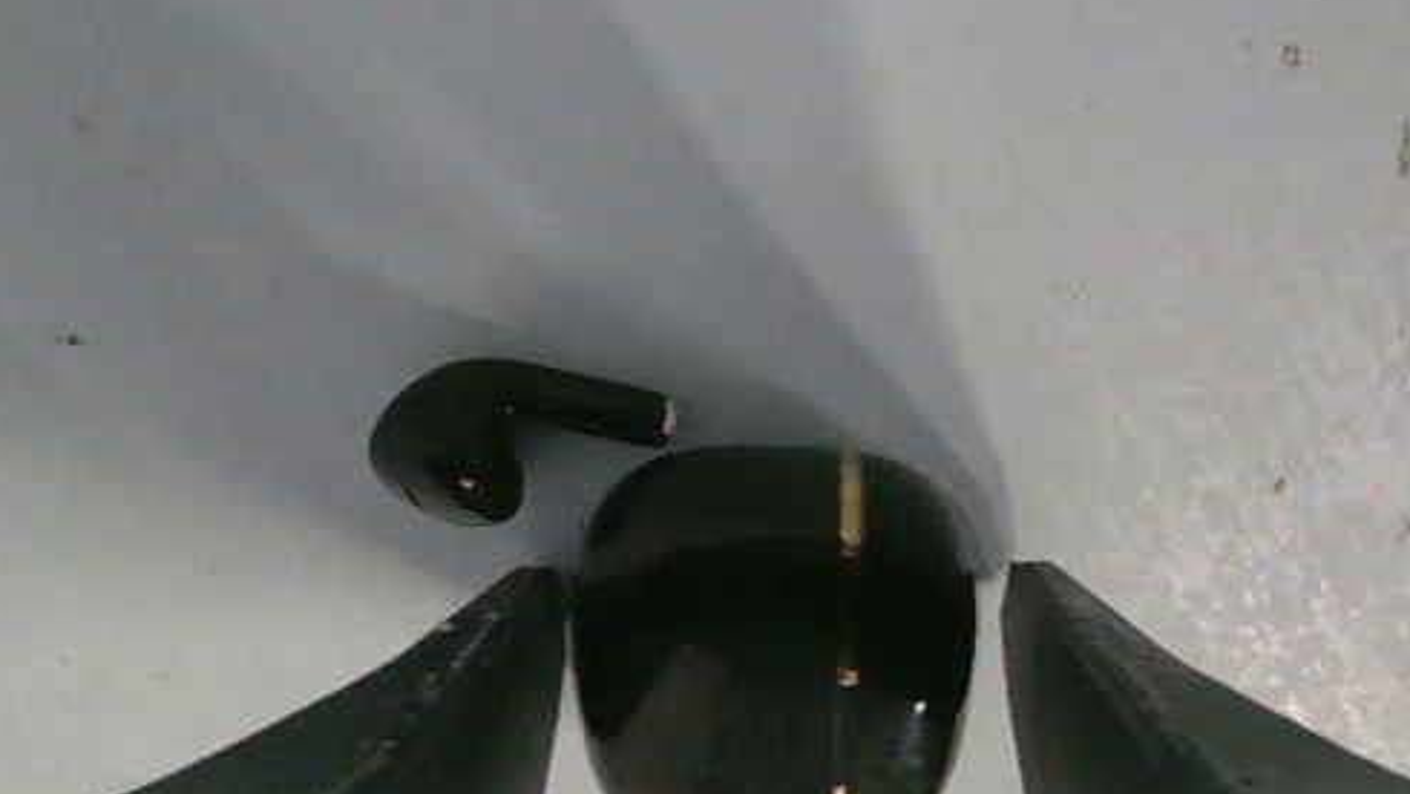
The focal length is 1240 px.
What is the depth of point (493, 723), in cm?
11.2
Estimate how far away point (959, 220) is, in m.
0.130
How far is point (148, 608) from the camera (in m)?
0.150
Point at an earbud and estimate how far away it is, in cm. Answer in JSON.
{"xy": [438, 444], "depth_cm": 13.1}
